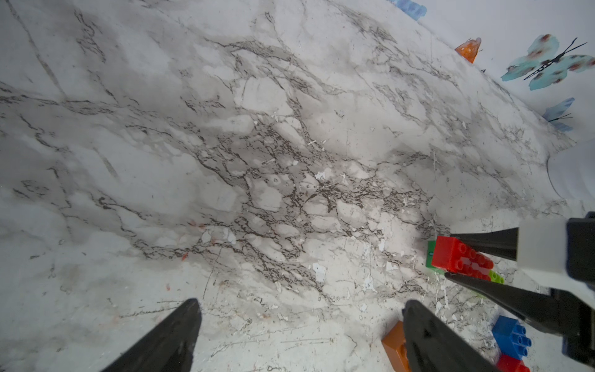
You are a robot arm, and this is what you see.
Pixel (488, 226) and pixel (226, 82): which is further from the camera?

Pixel (488, 226)

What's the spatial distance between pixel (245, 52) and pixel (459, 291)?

14.7 inches

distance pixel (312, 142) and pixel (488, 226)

12.1 inches

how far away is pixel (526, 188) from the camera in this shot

15.3 inches

